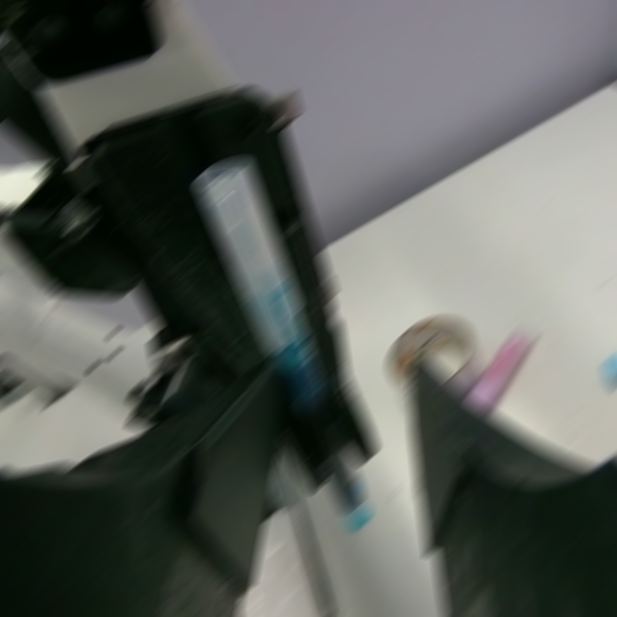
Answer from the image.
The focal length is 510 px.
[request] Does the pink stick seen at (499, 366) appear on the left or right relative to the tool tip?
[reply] Right
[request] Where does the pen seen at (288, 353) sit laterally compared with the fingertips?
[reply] 1.5 cm to the left
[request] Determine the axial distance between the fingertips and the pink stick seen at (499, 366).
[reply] About 18.9 cm
